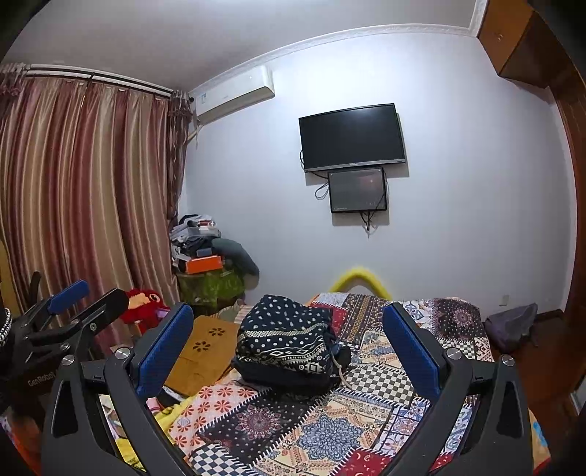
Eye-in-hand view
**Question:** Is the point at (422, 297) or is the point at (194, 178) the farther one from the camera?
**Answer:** The point at (194, 178)

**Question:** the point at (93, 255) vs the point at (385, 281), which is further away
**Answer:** The point at (385, 281)

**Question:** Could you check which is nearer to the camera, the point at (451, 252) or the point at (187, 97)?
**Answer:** The point at (451, 252)

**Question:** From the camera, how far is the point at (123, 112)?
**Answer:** Approx. 127 cm

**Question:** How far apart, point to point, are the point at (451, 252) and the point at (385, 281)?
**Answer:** Approx. 55 cm

